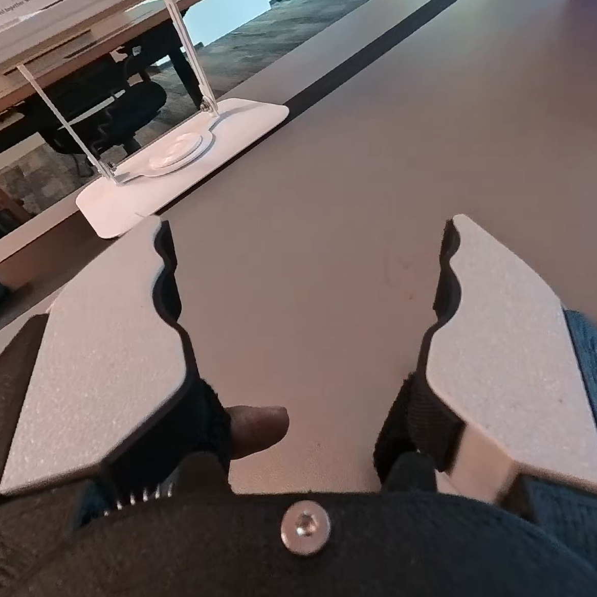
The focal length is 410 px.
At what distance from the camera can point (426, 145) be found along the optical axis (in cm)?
28.3

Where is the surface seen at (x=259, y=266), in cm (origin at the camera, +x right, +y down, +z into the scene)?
(-2.4, -2.3, 26.5)

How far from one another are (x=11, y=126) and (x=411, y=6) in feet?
4.798

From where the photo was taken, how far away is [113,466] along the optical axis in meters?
0.065

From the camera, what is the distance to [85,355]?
0.263 ft

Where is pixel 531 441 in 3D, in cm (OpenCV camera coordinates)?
(3.5, 2.1, 6.5)

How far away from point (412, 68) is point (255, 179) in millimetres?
196

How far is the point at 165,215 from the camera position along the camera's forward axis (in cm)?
36.1

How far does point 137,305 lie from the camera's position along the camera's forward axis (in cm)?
9.0

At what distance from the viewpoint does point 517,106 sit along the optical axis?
10.68 inches

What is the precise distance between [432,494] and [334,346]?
14.8 cm

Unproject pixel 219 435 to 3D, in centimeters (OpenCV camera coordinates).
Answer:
(-3.2, 5.4, 17.9)

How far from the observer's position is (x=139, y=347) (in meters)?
0.081

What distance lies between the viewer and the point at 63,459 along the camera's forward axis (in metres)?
0.065

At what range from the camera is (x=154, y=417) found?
0.229 feet
